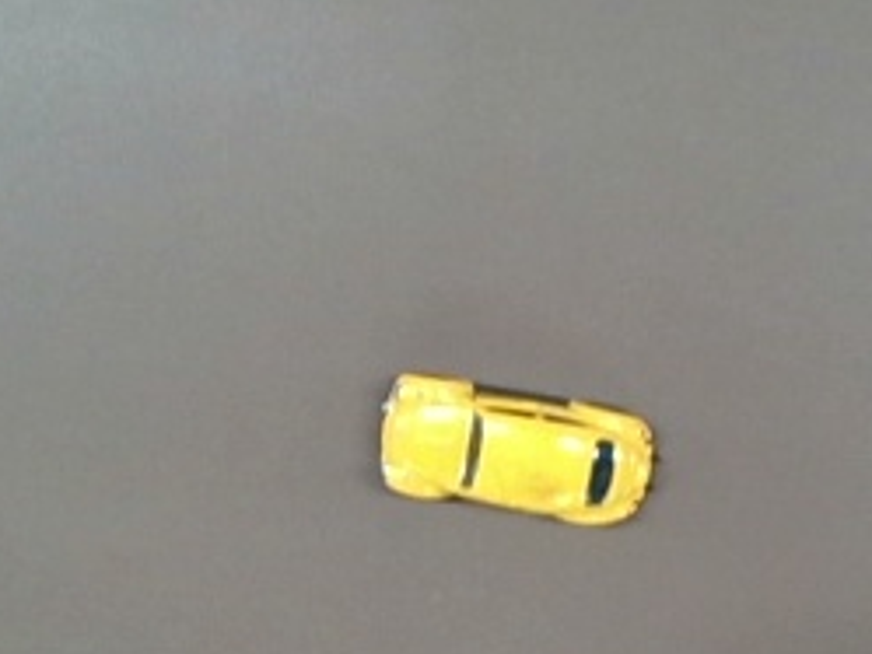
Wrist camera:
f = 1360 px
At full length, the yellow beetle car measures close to 10.4 cm.
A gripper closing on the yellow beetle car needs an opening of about 4.5 cm.
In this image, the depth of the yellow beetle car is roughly 51.4 cm.
